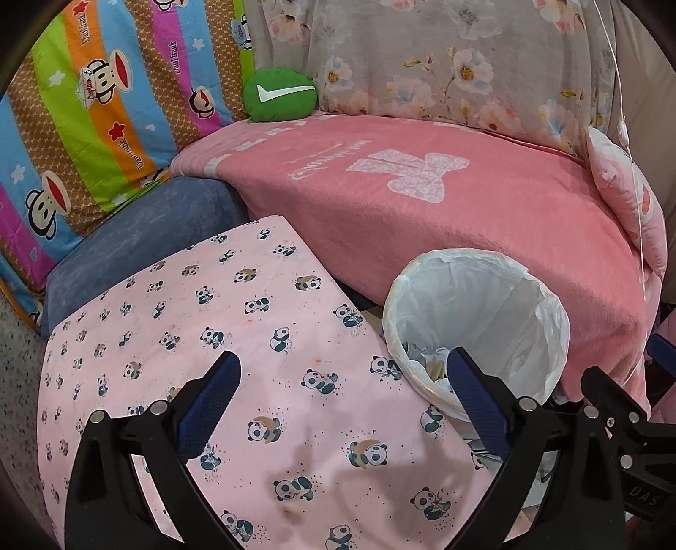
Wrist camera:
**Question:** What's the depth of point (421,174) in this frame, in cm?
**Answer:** About 47.8 centimetres

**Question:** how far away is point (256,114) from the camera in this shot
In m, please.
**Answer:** About 0.982 metres

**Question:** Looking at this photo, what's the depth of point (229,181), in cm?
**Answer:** About 65.5 centimetres

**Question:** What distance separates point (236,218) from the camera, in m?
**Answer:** About 0.749 metres

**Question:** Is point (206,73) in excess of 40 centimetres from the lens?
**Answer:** Yes

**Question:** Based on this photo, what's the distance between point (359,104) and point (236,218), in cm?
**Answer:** About 72.8 centimetres

